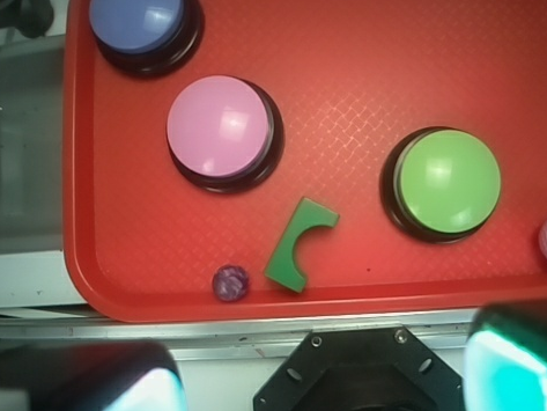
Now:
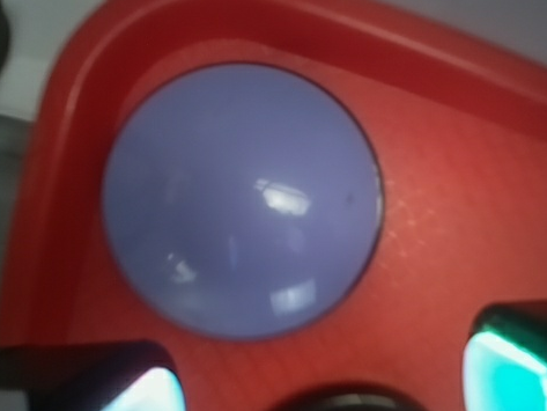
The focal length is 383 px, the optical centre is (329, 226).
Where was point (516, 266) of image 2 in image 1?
[286, 14]
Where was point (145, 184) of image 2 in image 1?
[106, 1]
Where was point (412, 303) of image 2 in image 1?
[237, 42]
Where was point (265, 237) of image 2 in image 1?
[145, 2]
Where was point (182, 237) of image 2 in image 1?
[119, 12]
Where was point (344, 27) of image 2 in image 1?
out of view
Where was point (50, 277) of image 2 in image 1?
[83, 64]
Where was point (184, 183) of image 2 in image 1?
out of view
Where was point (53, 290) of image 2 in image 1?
[85, 70]
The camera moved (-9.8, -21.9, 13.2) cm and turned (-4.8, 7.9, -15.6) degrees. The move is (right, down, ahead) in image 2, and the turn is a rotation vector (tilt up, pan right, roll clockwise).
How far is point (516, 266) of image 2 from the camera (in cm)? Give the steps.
Same point in image 1: (286, 14)
Lens distortion: small
Without the rotation = (286, 14) rotated by (4.8, -7.9, 15.6) degrees = (296, -45)
Disparity in y = -45 - 266 = -311 px
Pixels from centre = -45 - 226 = -271 px
Depth = (focal length * move down - pixels from centre * move ahead) / disparity = (383 * (-21.9) - (-271) * 13.2) / (-311) = (-8387.7 - (-3577.2)) / (-311) = -4810.5 / (-311) = 15.5 cm
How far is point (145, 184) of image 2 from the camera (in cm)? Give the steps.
Same point in image 1: (106, 1)
Lens distortion: too large to triangulate
Estimated depth ≈ 9.5 cm
